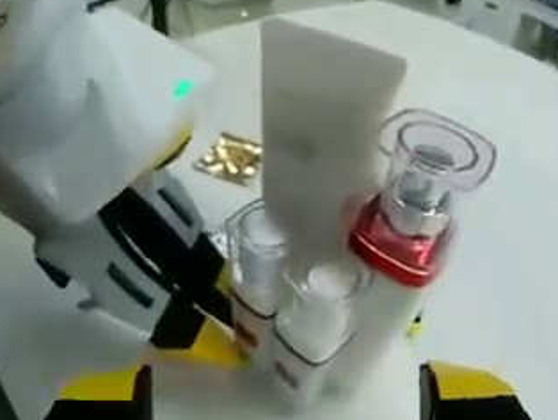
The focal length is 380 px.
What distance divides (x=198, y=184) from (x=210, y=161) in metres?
0.037

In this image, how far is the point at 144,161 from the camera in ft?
0.356

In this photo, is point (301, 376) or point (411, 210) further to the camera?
point (301, 376)

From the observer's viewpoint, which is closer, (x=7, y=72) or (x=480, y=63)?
(x=7, y=72)

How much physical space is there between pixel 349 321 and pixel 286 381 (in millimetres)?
60

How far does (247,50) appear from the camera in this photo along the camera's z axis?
0.599 metres

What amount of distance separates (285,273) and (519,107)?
23.35 inches

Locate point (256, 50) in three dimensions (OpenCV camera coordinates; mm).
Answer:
(-39, -270, 601)

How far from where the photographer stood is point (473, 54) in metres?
0.702

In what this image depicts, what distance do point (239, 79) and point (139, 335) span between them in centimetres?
39.2

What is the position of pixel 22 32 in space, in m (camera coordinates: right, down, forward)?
(-0.061, -0.042, 0.067)

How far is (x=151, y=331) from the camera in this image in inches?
6.18

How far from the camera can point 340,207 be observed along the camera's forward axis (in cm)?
14.9

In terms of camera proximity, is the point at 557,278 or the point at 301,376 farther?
the point at 557,278

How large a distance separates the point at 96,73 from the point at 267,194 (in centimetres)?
9.9

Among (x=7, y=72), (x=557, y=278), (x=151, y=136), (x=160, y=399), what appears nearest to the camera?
(x=7, y=72)

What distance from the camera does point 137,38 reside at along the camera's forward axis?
0.103 m

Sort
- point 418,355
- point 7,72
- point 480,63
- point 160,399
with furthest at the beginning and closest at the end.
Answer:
point 480,63 → point 418,355 → point 160,399 → point 7,72

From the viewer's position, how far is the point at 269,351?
0.574 ft

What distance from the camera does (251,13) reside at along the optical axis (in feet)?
10.176

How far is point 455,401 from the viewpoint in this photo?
0.078m

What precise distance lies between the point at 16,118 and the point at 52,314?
211mm

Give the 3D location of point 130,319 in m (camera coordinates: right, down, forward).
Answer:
(-0.064, 0.047, 0.149)
